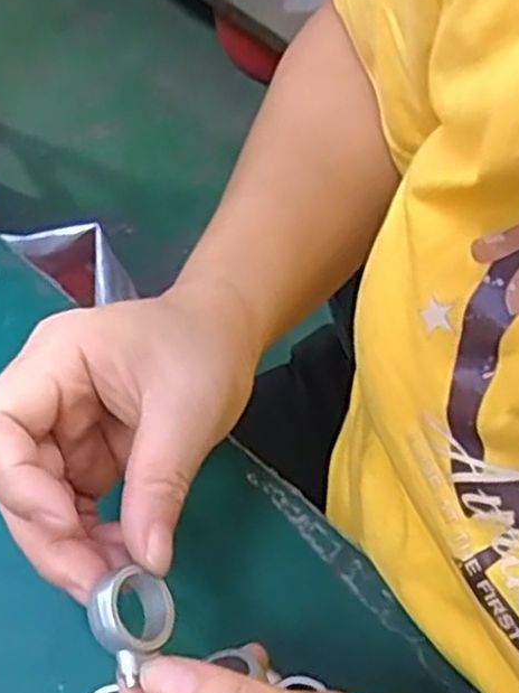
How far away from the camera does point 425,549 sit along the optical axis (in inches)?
11.75

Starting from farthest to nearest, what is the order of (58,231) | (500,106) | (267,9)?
(267,9), (58,231), (500,106)

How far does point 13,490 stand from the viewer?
0.730 feet

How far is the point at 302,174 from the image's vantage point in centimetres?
33.3

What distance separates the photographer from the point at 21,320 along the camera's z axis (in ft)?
1.287

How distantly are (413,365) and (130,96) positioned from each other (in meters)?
1.371

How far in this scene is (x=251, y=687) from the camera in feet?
0.695

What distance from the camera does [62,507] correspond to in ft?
0.733

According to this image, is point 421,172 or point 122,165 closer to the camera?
point 421,172

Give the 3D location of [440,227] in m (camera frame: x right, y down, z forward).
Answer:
(0.052, -0.034, 0.252)

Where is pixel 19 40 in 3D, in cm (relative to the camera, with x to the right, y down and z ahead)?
(-45.2, -56.7, 155.0)

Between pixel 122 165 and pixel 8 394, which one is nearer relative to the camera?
pixel 8 394

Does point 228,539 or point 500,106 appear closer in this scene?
point 500,106

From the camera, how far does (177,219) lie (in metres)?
1.382

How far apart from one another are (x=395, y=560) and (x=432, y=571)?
1.8 centimetres

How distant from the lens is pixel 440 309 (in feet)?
0.818

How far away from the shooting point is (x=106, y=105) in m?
1.507

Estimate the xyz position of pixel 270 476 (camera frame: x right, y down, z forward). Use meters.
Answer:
(0.004, 0.056, 0.347)

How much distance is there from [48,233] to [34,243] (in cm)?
1.3

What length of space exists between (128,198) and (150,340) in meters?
1.190

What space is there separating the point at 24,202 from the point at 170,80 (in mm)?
381

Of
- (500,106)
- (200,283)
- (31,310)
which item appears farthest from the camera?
(31,310)

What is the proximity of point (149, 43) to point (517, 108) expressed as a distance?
1491 mm
